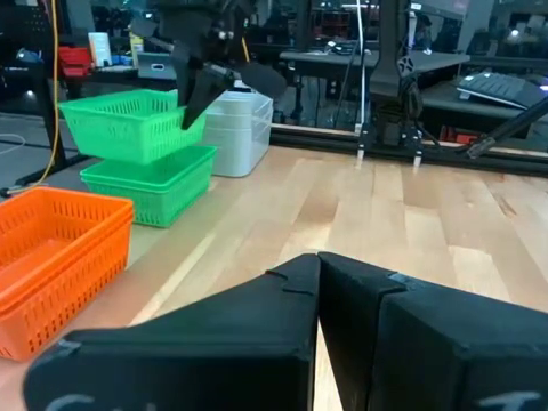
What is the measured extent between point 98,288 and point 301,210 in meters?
0.29

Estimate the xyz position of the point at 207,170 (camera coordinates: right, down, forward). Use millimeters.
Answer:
(-98, -51, 547)

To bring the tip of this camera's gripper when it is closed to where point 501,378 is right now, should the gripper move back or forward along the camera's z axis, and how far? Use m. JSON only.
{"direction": "back", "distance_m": 0.074}

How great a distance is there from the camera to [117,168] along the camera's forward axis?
49.6cm

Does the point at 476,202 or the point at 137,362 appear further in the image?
the point at 476,202

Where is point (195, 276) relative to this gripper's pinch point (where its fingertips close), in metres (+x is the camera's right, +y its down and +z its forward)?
(-0.095, 0.055, 0.282)

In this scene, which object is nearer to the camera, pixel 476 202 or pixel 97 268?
pixel 97 268

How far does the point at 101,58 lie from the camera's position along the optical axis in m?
2.30

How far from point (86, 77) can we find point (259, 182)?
2073mm

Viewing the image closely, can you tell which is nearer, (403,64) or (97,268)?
(97,268)

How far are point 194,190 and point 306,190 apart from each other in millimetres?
183

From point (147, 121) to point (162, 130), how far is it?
1.14 inches

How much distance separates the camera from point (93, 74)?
2.22m

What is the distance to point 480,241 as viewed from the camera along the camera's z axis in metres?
0.48

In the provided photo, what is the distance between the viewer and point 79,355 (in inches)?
1.41

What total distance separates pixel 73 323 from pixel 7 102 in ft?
14.08

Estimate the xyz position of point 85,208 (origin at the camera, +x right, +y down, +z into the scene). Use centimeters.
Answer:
(-20.0, 0.3, 39.4)

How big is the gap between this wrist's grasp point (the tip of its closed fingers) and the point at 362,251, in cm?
35.9

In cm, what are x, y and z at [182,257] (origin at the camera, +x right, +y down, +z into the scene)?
(-10.4, 5.9, 42.1)

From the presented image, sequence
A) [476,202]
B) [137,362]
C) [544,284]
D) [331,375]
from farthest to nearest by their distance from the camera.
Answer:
[476,202] > [544,284] > [331,375] > [137,362]

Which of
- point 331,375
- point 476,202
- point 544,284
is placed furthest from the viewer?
point 476,202

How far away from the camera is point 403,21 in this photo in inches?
24.01

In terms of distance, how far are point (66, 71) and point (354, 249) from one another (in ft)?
7.80

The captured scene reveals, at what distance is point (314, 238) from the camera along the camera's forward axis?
18.63 inches

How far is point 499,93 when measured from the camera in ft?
2.70

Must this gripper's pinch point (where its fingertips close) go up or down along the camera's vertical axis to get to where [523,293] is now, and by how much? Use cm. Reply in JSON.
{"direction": "down", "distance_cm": 7.6}

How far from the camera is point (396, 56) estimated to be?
0.63 metres
